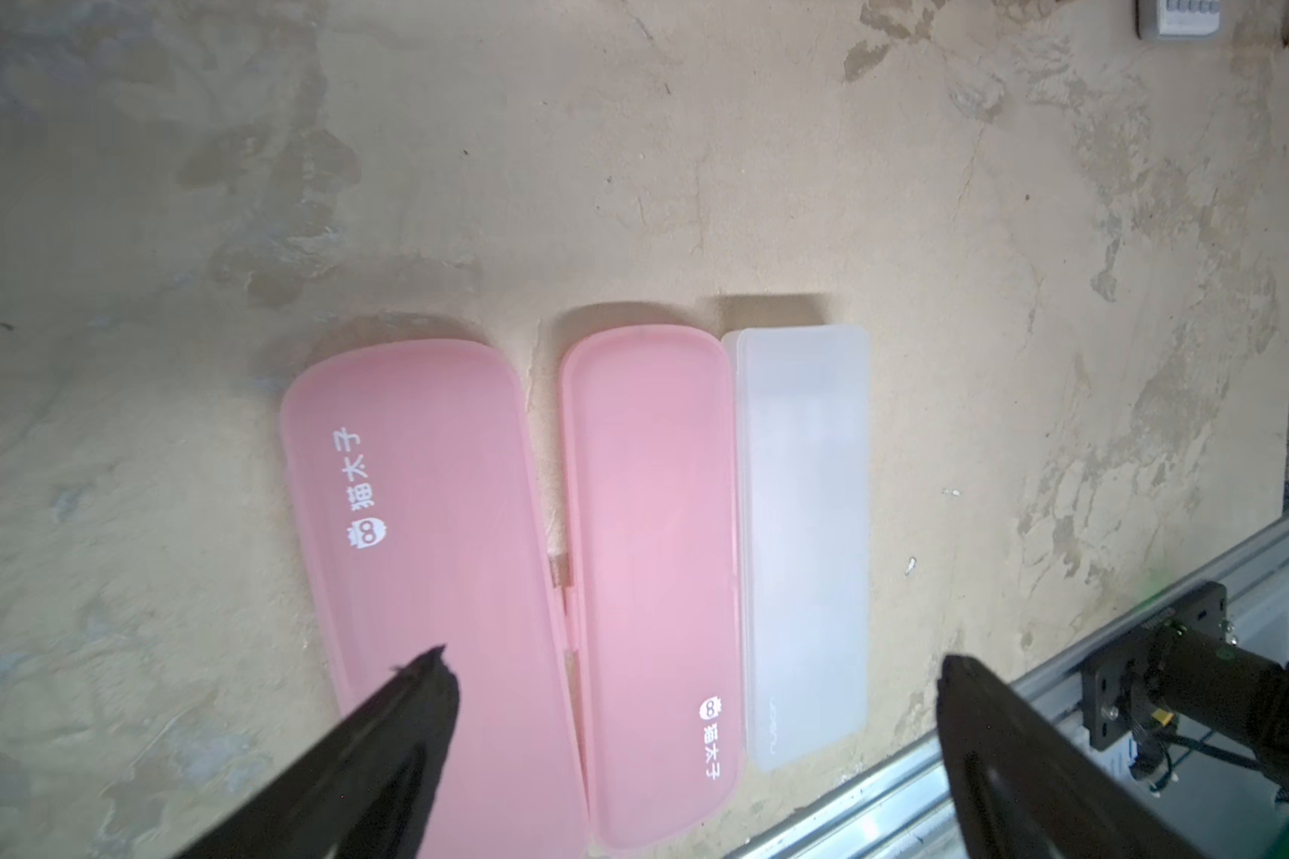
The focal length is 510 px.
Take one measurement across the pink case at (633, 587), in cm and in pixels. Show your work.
True size ≈ 7.6 cm
Edge pixels: (568, 591), (737, 583)
Apparent size = √((737 − 568)² + (591 − 583)²) = 169 px
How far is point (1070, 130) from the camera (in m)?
0.33
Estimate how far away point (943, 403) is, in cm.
30.1
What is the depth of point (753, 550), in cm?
25.2
